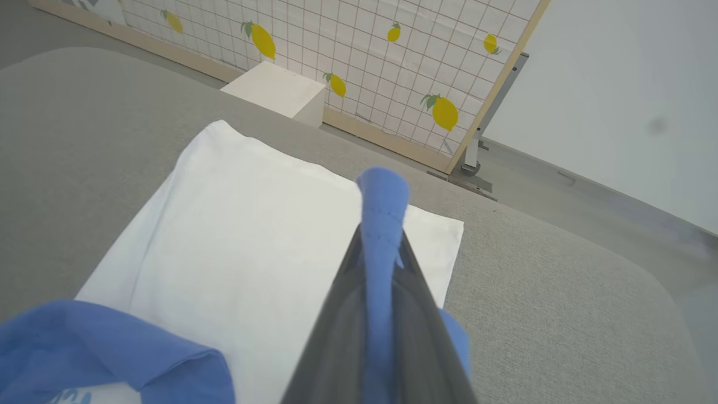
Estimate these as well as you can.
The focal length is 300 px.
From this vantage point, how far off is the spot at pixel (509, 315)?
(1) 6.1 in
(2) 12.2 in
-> (2) 12.2 in
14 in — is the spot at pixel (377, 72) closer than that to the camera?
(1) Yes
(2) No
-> (2) No
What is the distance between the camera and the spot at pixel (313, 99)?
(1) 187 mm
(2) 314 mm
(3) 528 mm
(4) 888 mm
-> (4) 888 mm
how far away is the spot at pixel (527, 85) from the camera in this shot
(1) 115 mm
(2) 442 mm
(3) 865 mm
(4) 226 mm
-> (3) 865 mm
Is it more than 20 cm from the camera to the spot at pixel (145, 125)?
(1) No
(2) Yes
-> (2) Yes
